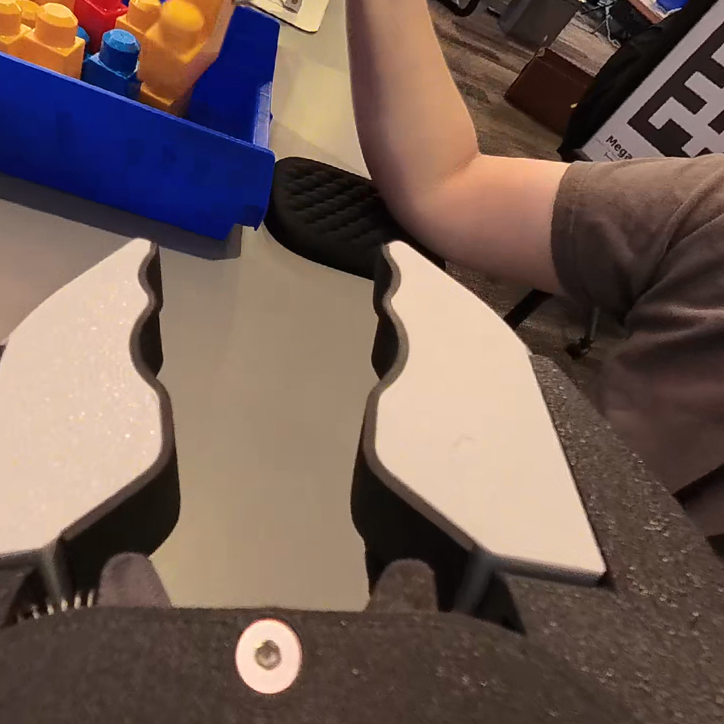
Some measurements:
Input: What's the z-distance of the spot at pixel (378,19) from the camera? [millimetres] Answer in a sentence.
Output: In this image, the depth of the spot at pixel (378,19) is roughly 410 mm.
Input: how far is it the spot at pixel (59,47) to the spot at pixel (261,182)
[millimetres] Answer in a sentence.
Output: The Euclidean distance from the spot at pixel (59,47) to the spot at pixel (261,182) measures 170 mm.
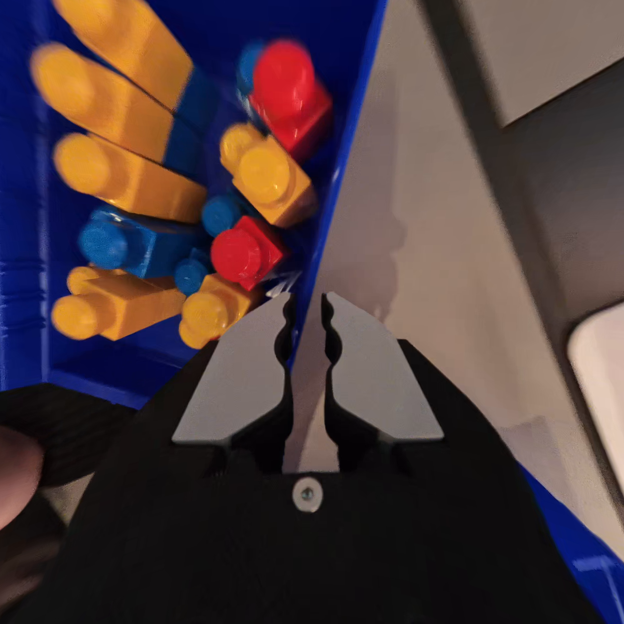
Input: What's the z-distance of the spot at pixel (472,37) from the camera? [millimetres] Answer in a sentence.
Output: In this image, the depth of the spot at pixel (472,37) is roughly 177 mm.
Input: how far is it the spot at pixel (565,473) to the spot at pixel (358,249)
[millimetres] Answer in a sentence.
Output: The Euclidean distance from the spot at pixel (565,473) to the spot at pixel (358,249) measures 287 mm.
